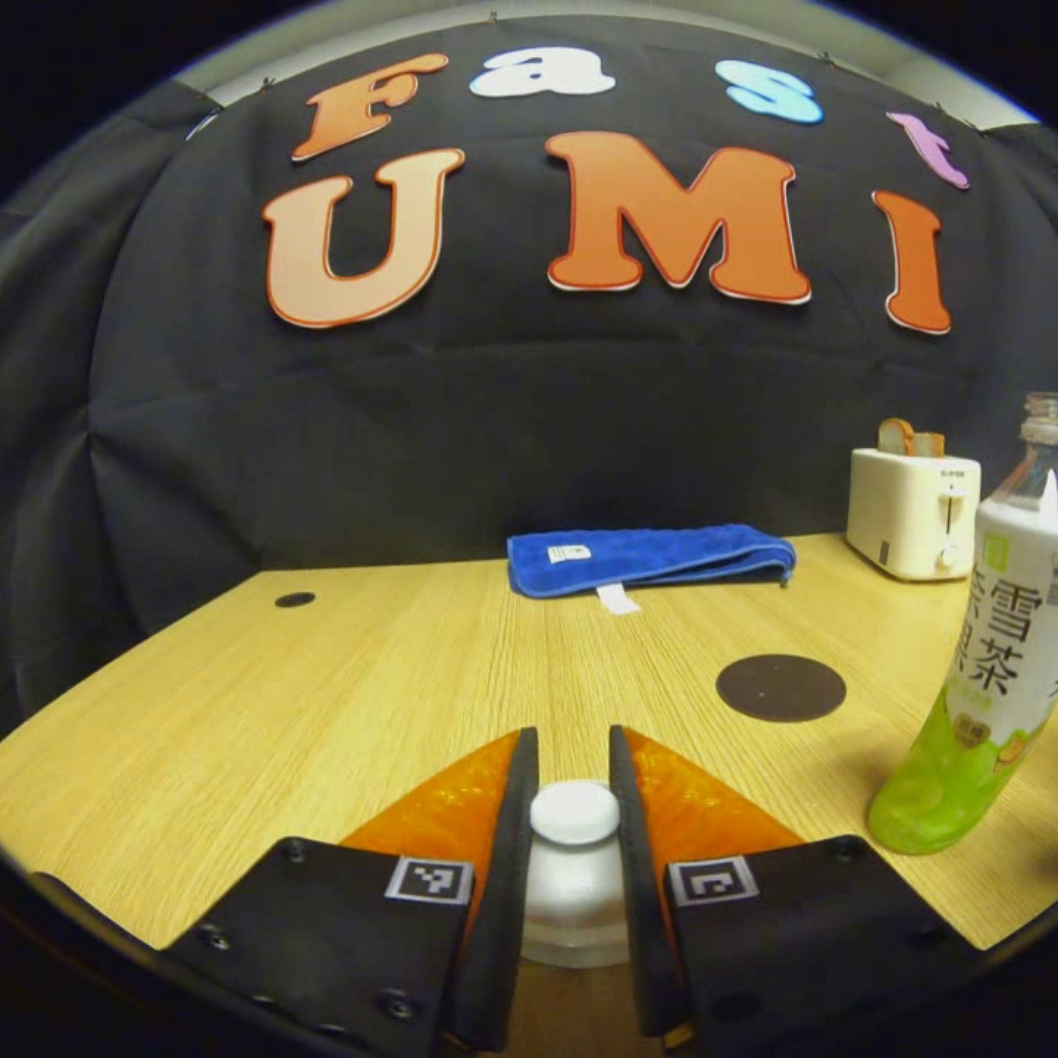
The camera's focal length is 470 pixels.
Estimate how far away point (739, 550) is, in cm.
53.9
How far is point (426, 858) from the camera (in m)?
0.065
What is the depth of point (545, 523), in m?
0.649
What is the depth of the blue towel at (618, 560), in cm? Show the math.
Real size: about 35.3 cm
Opposite edges: (511, 567), (792, 549)
Size in pixels = sqrt((792 - 511)^2 + (567 - 549)^2) = 282 px
Distance from the camera = focal length * real size / size in pixels = 470 * 35.3 / 282 = 58.8 cm
